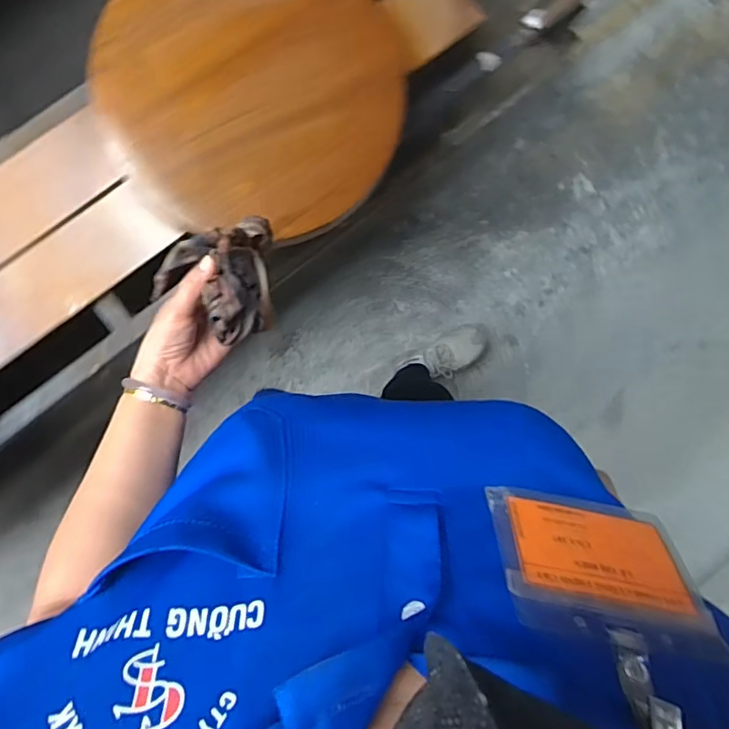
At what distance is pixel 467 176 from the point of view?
1457 mm

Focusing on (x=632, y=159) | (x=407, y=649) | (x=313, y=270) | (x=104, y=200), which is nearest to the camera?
(x=407, y=649)

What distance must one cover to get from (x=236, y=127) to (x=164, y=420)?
0.456 meters

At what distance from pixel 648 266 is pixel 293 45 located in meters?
1.226

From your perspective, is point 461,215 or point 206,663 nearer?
point 206,663

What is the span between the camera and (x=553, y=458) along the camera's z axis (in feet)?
1.135

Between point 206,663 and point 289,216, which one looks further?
point 289,216

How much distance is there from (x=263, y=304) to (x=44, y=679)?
36.3cm

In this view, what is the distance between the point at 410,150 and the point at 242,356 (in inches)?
27.52

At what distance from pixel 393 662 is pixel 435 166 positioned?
4.533 ft

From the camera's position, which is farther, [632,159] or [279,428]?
[632,159]

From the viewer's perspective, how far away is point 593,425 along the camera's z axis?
1554 mm

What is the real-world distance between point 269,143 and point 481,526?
0.658 metres

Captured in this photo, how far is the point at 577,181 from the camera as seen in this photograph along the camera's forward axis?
1.553 metres

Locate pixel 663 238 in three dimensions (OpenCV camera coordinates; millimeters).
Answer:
(853, -359, 1556)

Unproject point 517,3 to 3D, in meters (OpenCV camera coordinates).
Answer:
(0.309, -0.730, 1.079)

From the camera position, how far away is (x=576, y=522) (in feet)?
0.962

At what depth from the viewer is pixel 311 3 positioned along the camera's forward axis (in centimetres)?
72.1

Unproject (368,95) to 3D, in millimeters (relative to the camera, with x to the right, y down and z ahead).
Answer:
(5, -376, 742)

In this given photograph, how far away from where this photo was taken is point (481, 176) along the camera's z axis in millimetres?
1472

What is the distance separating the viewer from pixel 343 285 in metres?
1.503

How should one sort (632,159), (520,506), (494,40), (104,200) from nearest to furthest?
(520,506) → (104,200) → (494,40) → (632,159)

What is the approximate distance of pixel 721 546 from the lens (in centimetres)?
104.1
